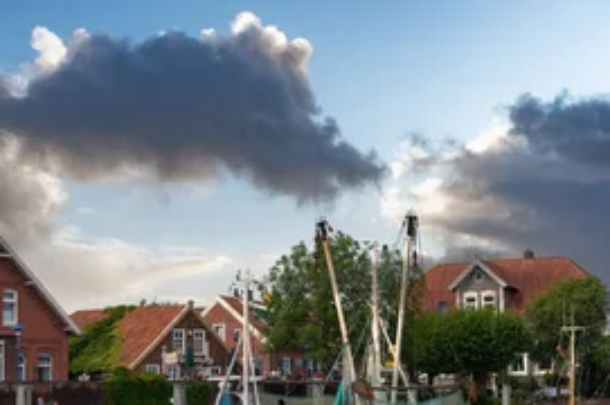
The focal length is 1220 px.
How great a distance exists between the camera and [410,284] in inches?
2847

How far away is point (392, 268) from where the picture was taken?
7415 centimetres

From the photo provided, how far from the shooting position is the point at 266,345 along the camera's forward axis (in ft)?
247

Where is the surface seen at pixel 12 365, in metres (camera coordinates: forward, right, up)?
(63.60, -15.47, -8.61)

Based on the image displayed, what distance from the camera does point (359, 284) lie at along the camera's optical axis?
240 feet

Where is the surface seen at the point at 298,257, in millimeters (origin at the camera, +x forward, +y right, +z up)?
(74019, -415, -3352)

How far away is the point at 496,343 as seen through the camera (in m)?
77.7

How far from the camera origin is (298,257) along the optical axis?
243 ft

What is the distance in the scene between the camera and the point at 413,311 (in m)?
72.3

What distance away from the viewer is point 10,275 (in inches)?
2628

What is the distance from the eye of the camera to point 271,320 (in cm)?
7508
